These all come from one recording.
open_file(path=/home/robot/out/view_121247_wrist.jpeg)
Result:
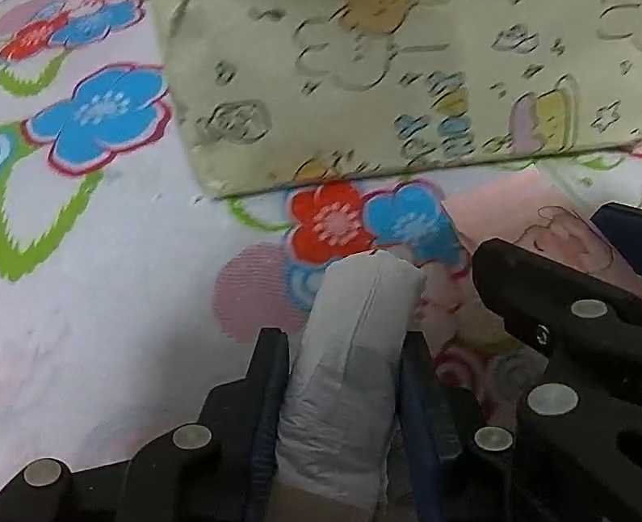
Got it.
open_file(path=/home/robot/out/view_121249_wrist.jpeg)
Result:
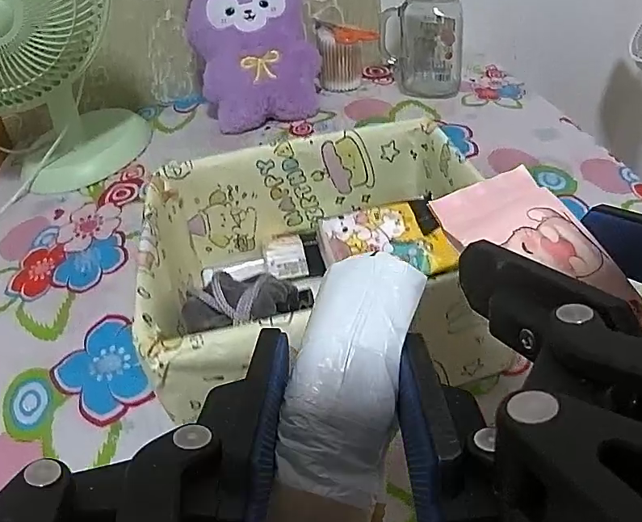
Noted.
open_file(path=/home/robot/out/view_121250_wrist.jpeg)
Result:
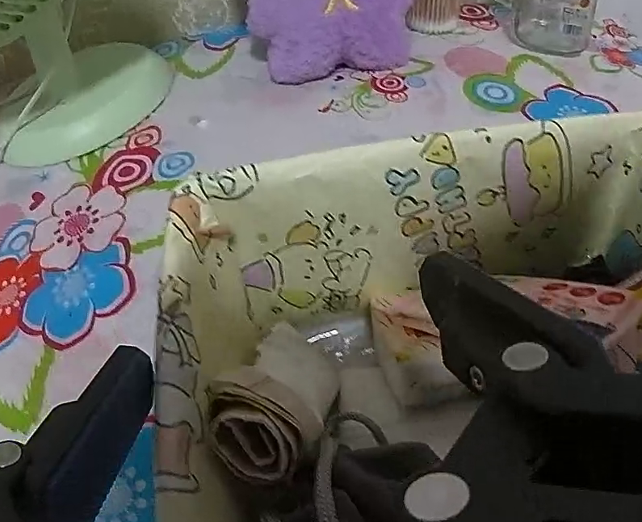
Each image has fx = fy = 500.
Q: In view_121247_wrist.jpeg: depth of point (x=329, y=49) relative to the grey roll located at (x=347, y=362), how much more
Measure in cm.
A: 2.4 cm.
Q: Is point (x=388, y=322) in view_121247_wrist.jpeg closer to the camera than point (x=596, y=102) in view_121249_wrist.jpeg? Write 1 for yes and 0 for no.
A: 1
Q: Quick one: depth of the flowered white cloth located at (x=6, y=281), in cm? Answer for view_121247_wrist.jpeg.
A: 16.6 cm.
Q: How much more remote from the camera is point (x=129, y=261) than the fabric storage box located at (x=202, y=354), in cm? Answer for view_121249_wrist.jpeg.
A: 19.6 cm.
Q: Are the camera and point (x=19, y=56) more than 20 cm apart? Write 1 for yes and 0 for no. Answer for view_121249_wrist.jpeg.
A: 1
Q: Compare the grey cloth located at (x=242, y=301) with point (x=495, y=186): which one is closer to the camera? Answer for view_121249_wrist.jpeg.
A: Point (x=495, y=186).
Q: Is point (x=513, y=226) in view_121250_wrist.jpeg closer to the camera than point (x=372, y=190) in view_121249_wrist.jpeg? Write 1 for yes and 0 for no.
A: 1
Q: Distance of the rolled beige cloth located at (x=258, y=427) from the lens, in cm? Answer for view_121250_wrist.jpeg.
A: 11.3 cm.
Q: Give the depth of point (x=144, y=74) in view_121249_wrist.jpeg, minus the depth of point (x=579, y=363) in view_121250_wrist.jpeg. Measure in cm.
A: 53.6 cm.
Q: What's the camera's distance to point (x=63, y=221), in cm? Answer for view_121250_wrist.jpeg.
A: 29.3 cm.
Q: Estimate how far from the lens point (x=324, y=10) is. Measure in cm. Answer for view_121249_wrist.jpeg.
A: 60.1 cm.
